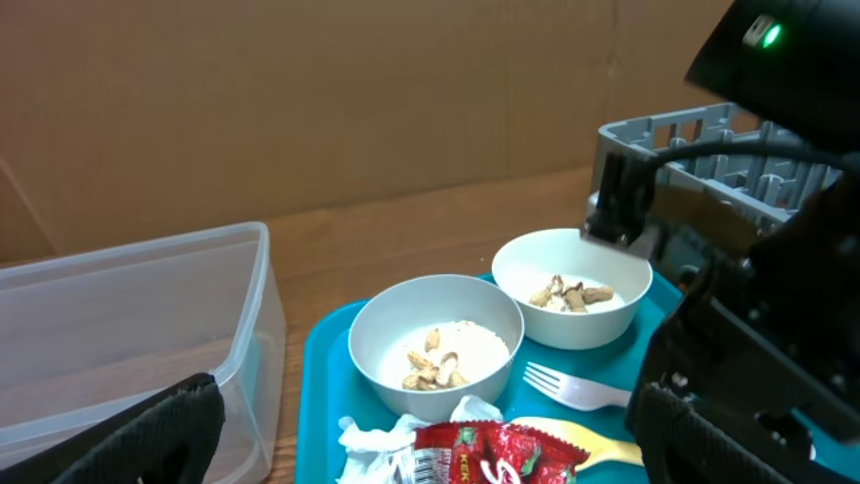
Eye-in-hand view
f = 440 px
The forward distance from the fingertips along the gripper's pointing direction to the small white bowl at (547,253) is 27.7 cm.
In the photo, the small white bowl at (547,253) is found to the right of the gripper.
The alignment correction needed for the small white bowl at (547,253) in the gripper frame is 10.4 cm right and 10.8 cm down.
